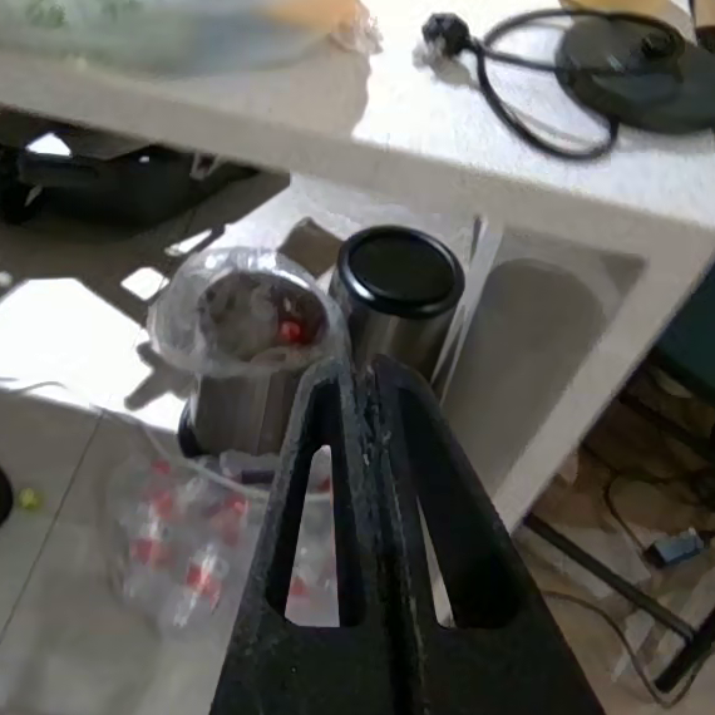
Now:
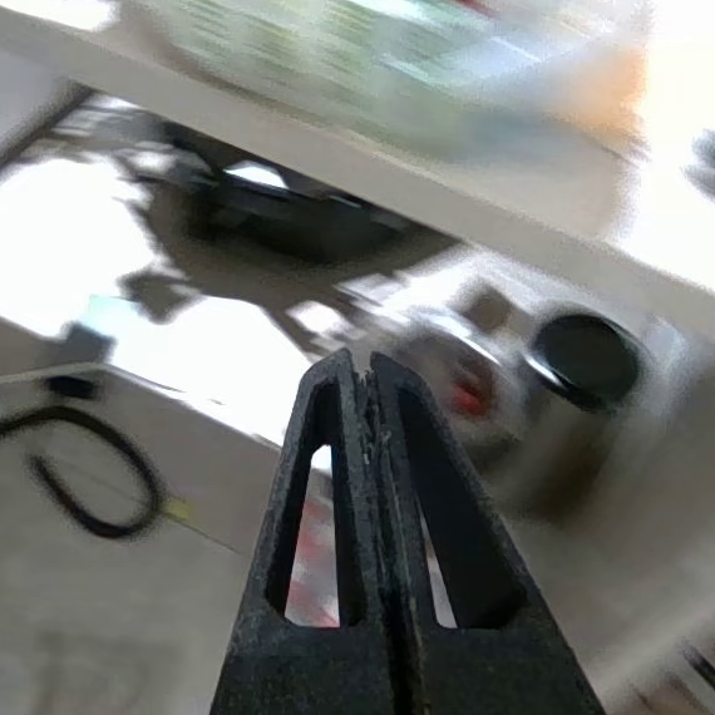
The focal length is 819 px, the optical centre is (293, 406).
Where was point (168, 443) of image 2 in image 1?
[8, 434]
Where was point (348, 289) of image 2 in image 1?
[176, 250]
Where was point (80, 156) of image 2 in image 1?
out of view
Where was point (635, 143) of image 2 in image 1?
[366, 36]
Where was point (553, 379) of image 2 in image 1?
[369, 295]
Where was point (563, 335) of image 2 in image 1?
[373, 252]
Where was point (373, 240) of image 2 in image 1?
[187, 195]
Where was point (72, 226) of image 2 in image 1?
out of view
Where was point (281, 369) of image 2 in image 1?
[113, 338]
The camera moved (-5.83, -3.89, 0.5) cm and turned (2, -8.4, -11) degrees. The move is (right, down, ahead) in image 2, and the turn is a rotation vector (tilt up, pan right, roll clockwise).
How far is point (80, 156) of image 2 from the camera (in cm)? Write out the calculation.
Same point in image 1: out of view, so can't triangulate
Depth by eye ≈ 178.2 cm
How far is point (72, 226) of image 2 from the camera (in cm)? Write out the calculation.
Same point in image 1: out of view, so can't triangulate
Depth by eye ≈ 164.7 cm
